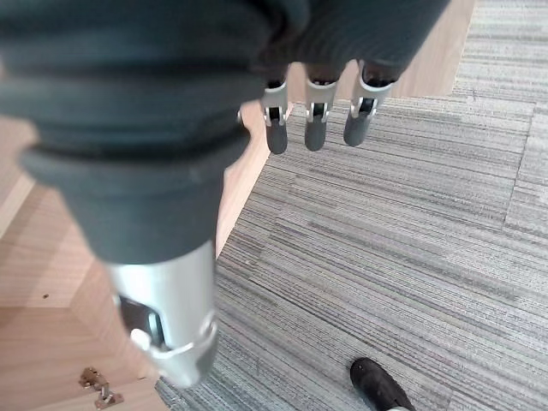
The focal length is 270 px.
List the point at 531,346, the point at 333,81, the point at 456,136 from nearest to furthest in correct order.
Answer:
1. the point at 333,81
2. the point at 531,346
3. the point at 456,136

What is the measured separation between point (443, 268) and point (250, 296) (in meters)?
0.410

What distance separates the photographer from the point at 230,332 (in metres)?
0.632

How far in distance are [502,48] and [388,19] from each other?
0.876 m

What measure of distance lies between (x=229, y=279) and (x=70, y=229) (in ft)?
1.189

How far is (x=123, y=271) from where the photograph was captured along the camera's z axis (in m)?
0.066

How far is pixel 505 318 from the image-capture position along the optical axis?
1.550 ft

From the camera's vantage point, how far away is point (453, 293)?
51.2 cm

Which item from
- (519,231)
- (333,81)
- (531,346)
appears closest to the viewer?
(333,81)

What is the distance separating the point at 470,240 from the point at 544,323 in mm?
173

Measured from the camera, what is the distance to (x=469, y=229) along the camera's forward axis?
0.539m

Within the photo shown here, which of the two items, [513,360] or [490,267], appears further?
[490,267]

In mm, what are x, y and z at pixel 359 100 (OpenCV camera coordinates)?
(52, -62, 143)

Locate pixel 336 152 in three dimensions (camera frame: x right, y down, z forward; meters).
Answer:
(0.199, -0.173, 0.710)

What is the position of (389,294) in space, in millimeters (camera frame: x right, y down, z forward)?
(258, 154, 547)

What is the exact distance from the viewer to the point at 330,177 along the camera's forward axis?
688 millimetres

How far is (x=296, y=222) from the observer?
67.5 cm

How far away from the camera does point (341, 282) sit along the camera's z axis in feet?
1.920

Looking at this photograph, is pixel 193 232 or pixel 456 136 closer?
pixel 193 232

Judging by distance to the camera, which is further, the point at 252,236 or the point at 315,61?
the point at 252,236

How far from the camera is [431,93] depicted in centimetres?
62.0

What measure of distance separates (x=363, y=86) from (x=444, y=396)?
567 millimetres

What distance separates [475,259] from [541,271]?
0.100m
